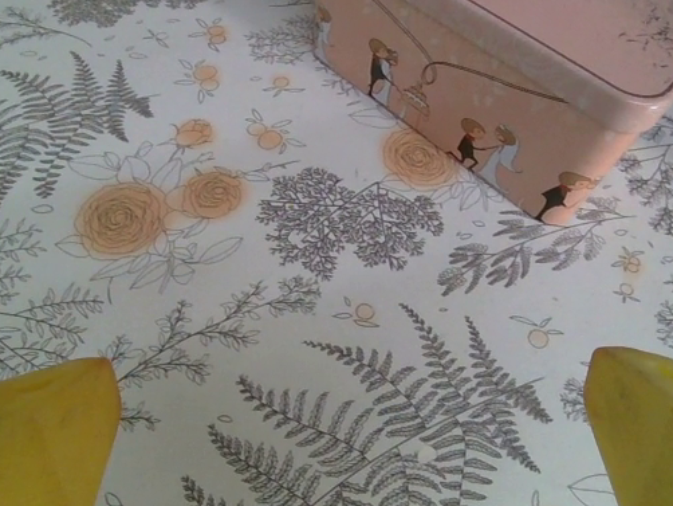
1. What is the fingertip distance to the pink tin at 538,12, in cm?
17.2 cm
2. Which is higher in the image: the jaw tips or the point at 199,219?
the point at 199,219
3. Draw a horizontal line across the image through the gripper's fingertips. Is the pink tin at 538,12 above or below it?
above
